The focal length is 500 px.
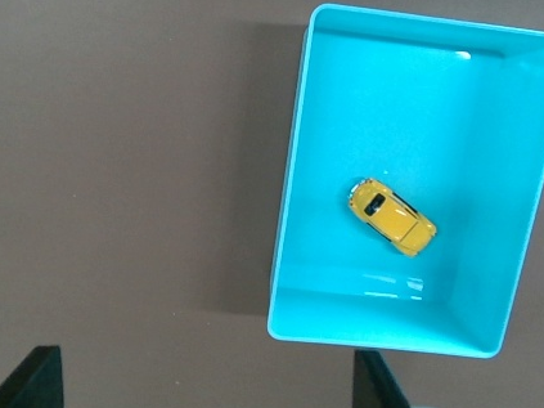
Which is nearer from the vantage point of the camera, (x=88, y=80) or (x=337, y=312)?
(x=88, y=80)

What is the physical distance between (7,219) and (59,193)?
0.07 meters

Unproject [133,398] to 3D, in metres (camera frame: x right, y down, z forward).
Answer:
(-0.171, 0.238, 0.611)

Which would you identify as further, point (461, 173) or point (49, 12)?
point (461, 173)

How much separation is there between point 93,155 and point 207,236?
0.509 feet

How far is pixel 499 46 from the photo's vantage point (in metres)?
0.49

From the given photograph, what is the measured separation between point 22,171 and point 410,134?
16.89 inches

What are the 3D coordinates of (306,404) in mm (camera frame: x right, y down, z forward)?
(42, 248, 630)

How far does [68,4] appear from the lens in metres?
0.49

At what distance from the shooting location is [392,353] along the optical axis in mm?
619

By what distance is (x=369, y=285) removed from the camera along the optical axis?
59.5 centimetres

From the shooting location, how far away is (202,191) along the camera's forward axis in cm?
55.2

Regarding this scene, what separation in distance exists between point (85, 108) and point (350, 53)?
28.9cm

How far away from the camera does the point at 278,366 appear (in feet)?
2.01

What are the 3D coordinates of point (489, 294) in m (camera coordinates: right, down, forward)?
(0.215, 0.089, 0.508)

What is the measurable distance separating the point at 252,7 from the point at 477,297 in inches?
14.99

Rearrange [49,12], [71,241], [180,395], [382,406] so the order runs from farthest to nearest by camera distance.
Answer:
[180,395] > [71,241] > [49,12] > [382,406]

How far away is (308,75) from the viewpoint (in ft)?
1.74

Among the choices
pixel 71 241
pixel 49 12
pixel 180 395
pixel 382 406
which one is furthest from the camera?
pixel 180 395

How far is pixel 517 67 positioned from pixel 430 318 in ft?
0.92

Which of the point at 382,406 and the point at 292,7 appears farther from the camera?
the point at 292,7

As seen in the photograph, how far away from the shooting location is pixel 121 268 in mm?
568

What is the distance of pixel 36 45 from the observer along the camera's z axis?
498 mm
